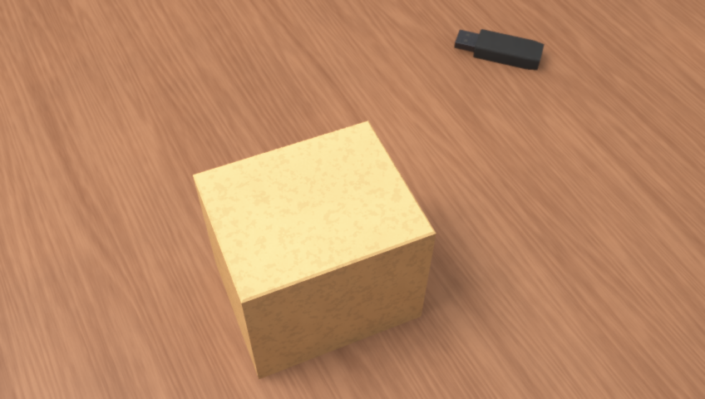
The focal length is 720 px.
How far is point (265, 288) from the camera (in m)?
0.251
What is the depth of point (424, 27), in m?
0.436
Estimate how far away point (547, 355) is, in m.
0.308
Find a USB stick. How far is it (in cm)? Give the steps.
Pixel: (501, 48)
Endpoints: (456, 38), (541, 57)
Apparent span = sqrt((541 - 456)^2 + (57 - 38)^2) = 87 px
Actual span: about 4.9 cm
Depth = focal length * actual span / apparent span = 720 * 4.9 / 87 = 40.6 cm
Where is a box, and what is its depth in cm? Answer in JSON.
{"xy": [316, 245], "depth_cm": 26.1}
